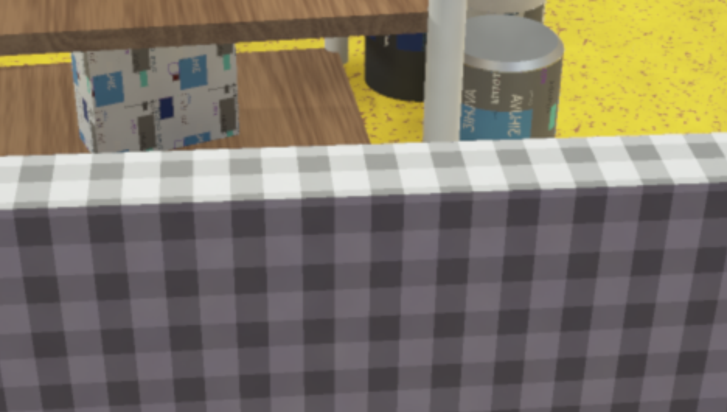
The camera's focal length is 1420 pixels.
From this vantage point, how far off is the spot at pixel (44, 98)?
39 inches
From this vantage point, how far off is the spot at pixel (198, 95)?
36 inches
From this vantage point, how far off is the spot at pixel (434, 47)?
27 inches
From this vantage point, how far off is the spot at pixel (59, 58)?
42 inches
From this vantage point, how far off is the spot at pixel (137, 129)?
36 inches
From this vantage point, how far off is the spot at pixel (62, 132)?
37 inches
